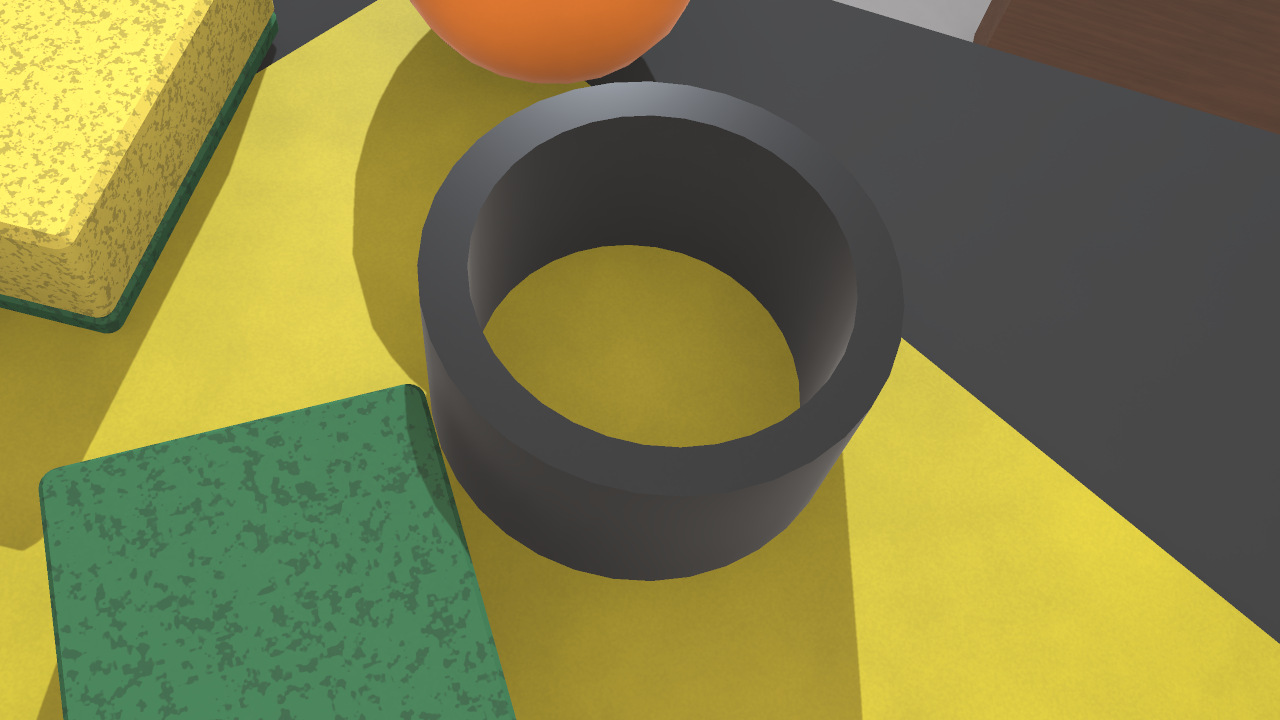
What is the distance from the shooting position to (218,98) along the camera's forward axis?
0.893 ft

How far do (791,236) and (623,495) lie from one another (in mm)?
80

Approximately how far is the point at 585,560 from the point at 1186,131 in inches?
8.56

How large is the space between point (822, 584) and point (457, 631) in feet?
0.280

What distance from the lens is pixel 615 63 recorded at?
276 millimetres

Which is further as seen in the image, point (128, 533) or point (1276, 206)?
point (1276, 206)

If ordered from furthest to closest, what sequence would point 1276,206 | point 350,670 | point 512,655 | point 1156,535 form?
point 1276,206, point 1156,535, point 512,655, point 350,670

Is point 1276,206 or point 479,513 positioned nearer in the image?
point 479,513

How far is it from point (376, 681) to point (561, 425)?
0.174ft

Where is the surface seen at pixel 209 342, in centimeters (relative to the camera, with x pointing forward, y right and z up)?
(25.4, -9.7, 0.4)

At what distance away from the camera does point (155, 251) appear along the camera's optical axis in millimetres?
259

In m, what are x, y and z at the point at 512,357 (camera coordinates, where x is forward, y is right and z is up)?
(0.261, -0.029, 0.001)

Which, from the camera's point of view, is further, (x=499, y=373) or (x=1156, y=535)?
(x=1156, y=535)

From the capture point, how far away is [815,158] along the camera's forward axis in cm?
23.7

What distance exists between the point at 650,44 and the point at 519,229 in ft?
0.207

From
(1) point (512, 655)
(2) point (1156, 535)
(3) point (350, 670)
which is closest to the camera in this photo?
(3) point (350, 670)

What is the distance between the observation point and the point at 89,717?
182 millimetres

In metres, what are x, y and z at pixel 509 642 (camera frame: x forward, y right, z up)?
(0.229, -0.026, -0.057)

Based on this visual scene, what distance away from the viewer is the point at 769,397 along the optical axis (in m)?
0.263

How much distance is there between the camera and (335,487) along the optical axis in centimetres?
20.5

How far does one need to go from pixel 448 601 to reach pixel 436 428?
2.31 inches

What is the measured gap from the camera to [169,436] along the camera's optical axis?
242 mm

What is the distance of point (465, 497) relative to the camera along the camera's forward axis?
9.58 inches
